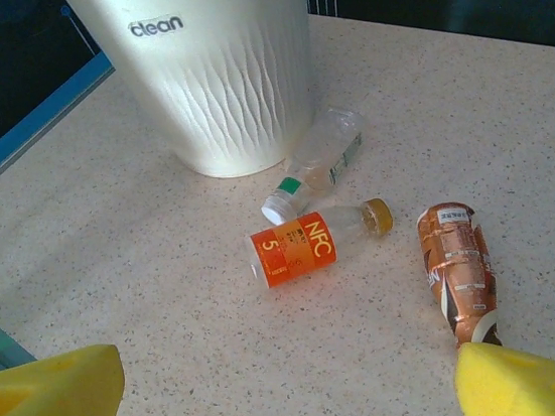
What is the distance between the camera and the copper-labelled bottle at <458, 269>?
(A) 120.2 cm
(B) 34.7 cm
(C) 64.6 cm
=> (B) 34.7 cm
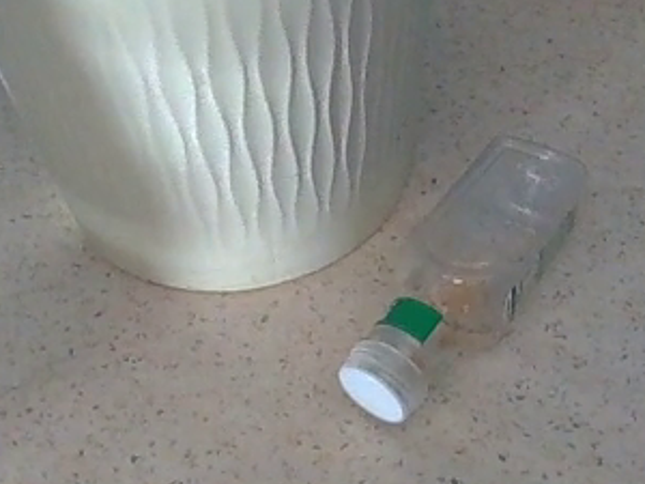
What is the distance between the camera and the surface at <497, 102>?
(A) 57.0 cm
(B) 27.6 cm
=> (A) 57.0 cm
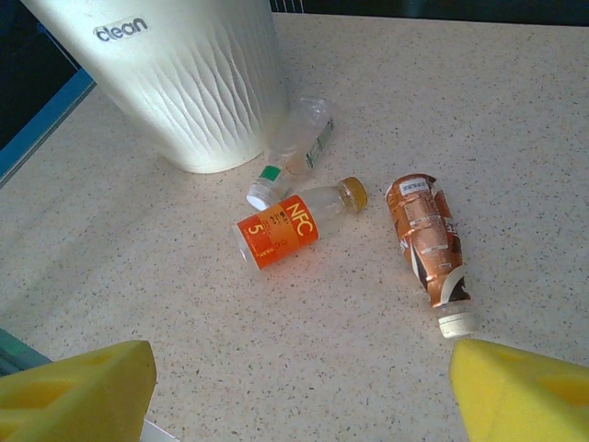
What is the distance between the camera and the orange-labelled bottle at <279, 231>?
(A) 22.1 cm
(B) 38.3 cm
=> (B) 38.3 cm
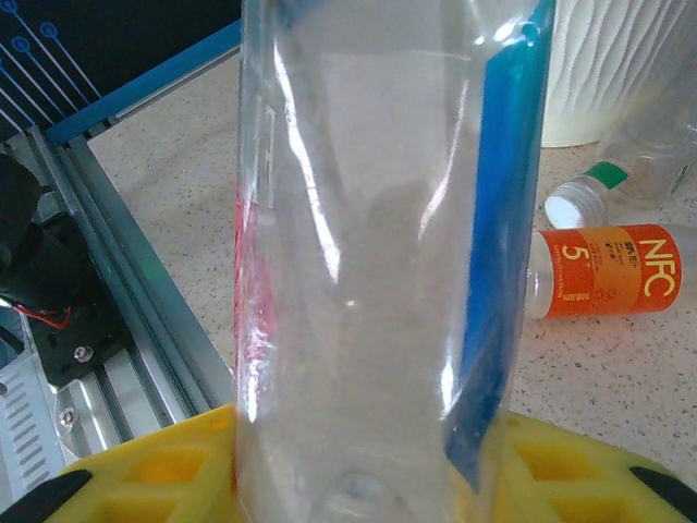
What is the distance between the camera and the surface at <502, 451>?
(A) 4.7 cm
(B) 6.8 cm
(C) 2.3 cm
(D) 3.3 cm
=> (B) 6.8 cm
